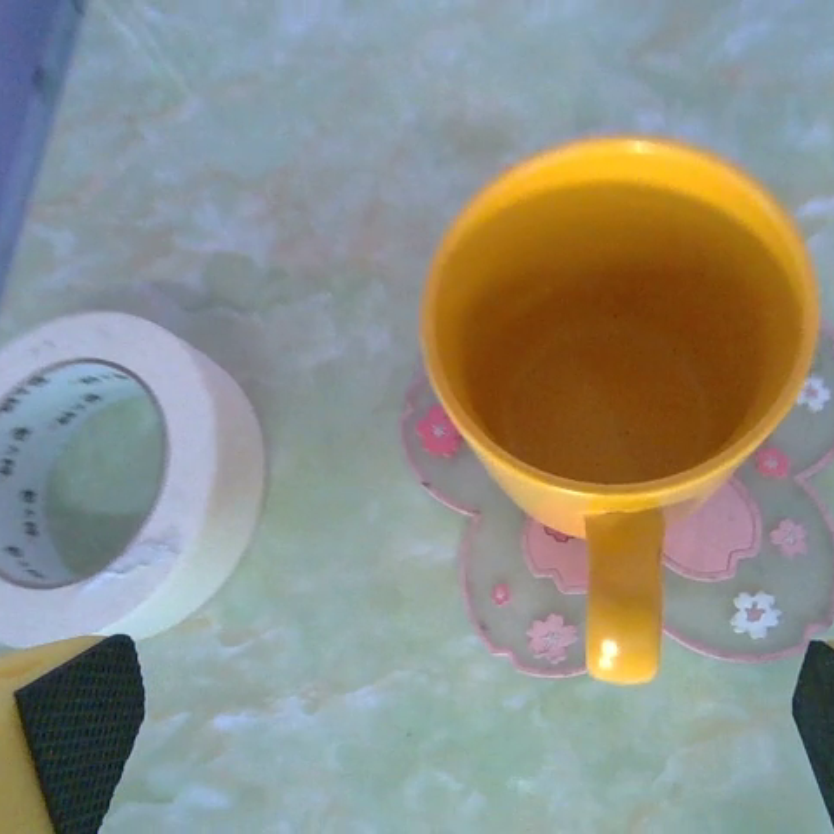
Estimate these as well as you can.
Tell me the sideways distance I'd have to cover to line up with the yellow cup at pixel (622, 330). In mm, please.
right 53 mm

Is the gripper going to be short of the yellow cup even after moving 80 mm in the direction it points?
yes

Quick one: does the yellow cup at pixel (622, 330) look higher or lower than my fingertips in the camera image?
higher

